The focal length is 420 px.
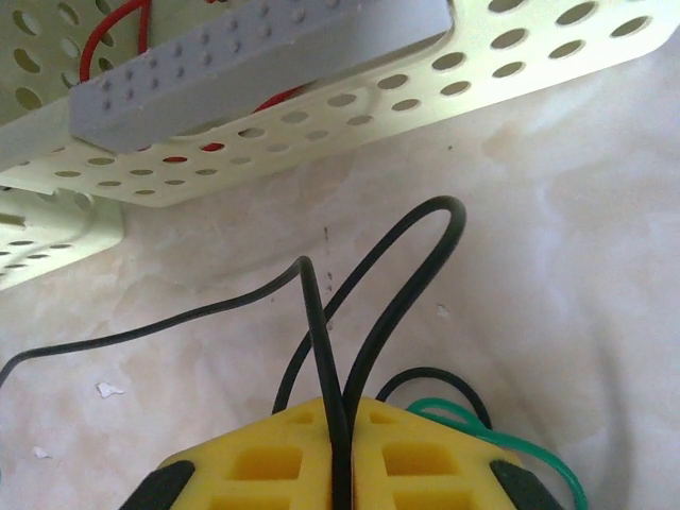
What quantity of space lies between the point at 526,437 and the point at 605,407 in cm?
2.3

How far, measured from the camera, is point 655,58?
0.397 feet

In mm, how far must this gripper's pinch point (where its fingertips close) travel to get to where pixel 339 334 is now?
56

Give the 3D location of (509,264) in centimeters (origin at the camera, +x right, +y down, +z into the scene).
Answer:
(5.3, 0.1, 13.0)

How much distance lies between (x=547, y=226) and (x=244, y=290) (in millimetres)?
110

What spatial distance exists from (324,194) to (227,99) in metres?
0.076

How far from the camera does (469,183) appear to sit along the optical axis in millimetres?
137

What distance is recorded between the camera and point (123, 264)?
0.190 metres

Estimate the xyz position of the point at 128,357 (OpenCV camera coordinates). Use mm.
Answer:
(-94, 43, 184)

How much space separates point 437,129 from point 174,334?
5.19 inches

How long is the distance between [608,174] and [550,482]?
92mm

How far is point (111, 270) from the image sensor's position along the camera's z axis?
0.193 m

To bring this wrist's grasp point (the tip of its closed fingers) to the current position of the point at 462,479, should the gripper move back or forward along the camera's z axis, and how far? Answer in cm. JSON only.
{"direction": "back", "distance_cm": 3.4}

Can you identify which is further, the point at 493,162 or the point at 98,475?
the point at 98,475

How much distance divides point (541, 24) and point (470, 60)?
0.017 meters

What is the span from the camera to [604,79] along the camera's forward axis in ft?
0.411

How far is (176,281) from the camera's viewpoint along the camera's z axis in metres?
0.178

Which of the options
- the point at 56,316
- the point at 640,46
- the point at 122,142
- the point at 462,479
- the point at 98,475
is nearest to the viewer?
the point at 462,479

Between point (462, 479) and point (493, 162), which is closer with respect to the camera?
point (462, 479)

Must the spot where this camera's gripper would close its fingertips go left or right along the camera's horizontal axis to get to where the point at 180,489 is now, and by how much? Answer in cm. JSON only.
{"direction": "left", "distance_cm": 2.3}

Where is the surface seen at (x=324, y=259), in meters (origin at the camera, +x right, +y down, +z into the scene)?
(-0.006, 0.000, 0.153)

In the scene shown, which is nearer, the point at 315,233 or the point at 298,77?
the point at 298,77

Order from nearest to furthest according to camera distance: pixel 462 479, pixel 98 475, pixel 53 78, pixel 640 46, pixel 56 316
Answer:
pixel 462 479, pixel 640 46, pixel 53 78, pixel 98 475, pixel 56 316

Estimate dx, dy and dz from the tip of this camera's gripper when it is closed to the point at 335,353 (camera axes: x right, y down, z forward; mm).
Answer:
(-2, -2, 55)

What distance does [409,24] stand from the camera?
0.227 feet

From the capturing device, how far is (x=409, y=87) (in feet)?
0.370

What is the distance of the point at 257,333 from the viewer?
16.1cm
